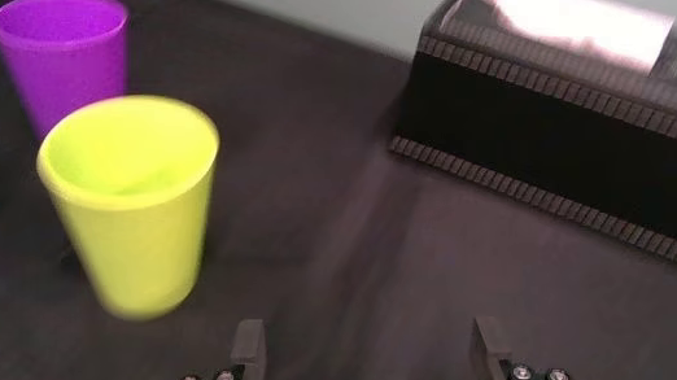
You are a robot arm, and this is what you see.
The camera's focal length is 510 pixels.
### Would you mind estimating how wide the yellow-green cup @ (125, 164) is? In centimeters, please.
Around 5.7 cm across.

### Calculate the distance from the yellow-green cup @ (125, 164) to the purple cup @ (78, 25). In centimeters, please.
Around 12.1 cm.

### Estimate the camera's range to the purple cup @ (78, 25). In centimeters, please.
It's roughly 29.7 cm from the lens.

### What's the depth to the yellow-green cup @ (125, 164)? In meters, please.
It's roughly 0.228 m from the lens.

